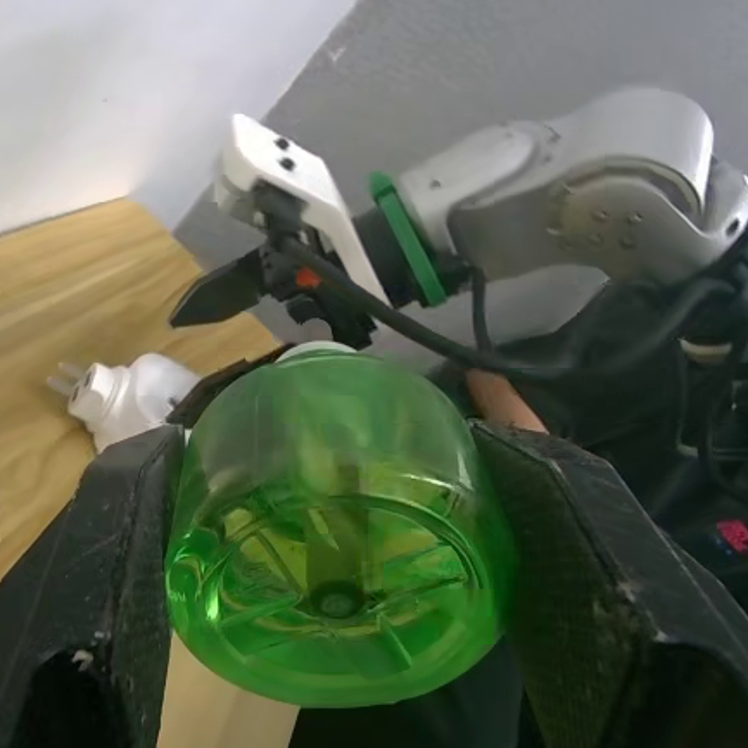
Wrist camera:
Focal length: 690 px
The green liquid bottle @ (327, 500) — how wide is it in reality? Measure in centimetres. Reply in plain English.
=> The physical width of the green liquid bottle @ (327, 500) comes out to 4.1 centimetres.
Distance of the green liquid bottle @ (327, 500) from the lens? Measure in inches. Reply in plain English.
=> The camera sees the green liquid bottle @ (327, 500) at a depth of 3.0 inches.
